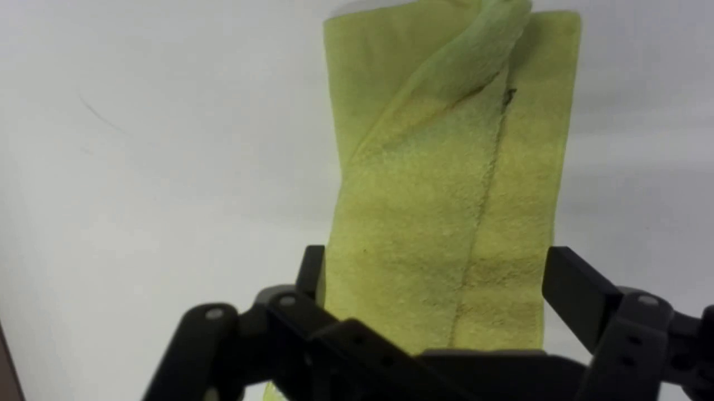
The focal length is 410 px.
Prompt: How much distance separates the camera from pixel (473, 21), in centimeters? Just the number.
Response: 22.7

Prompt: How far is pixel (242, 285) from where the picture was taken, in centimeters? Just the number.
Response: 31.1

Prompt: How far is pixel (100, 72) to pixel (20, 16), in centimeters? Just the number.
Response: 7.3

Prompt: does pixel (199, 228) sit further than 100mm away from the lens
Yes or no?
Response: Yes.

